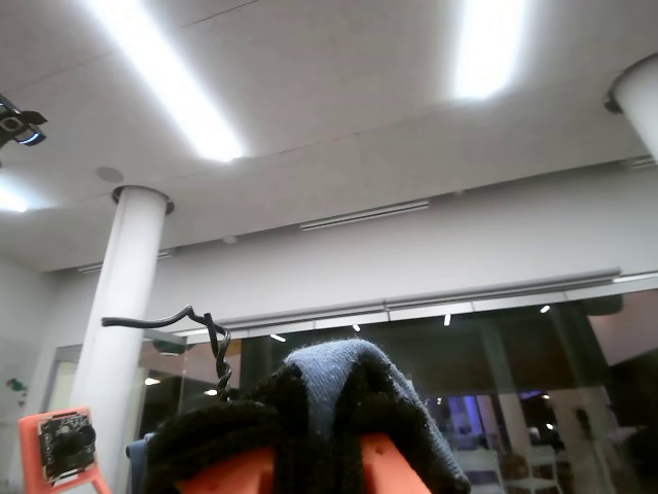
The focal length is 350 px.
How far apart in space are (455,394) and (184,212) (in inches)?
113.45

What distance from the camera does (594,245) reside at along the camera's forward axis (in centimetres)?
292.6

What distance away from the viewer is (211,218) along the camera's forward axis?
3188mm

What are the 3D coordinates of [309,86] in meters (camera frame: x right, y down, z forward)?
(0.058, -0.922, 2.027)

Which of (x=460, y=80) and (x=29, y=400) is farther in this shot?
(x=29, y=400)

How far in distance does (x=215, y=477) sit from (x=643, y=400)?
405.9 centimetres

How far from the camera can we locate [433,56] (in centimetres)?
190.6

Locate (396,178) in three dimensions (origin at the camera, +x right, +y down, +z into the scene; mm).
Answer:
(782, -547, 2828)

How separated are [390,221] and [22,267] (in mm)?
3974

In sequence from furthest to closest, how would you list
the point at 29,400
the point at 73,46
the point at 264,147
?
the point at 29,400, the point at 264,147, the point at 73,46

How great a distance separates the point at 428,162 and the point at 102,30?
87.17 inches

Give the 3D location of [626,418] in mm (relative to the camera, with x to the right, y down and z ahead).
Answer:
(2639, 1390, 2738)

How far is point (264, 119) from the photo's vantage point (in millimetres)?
2221

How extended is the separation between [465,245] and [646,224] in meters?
1.46

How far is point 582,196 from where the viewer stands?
307.4 centimetres

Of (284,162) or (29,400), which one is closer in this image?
(284,162)

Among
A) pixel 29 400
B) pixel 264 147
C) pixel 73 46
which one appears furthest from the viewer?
pixel 29 400

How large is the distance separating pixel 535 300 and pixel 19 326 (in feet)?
16.93

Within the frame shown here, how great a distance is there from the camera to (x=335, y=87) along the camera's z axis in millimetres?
2045

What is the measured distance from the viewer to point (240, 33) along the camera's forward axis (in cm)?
173.7

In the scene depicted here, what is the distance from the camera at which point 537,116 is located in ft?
7.71

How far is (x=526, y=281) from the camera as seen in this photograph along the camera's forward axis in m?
2.95

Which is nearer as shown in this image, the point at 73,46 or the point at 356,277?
the point at 73,46
